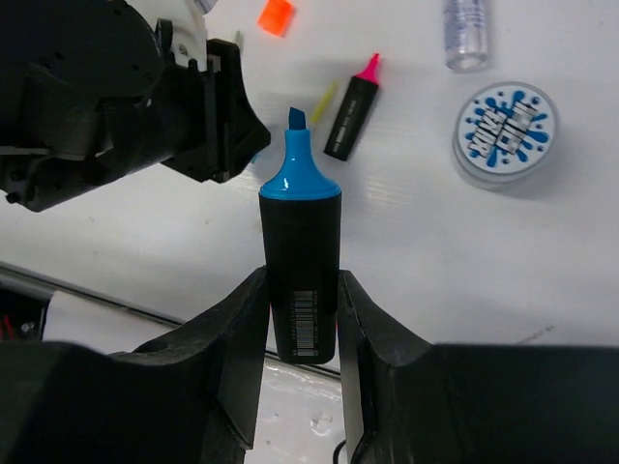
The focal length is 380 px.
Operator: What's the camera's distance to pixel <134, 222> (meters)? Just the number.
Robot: 0.433
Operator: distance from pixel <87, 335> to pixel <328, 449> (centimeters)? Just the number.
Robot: 30.7
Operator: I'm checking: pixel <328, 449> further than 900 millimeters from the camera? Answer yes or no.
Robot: No
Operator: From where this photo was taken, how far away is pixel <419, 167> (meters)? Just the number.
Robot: 0.331
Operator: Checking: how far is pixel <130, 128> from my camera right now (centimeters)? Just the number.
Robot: 16.9
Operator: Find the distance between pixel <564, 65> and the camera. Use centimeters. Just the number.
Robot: 29.6
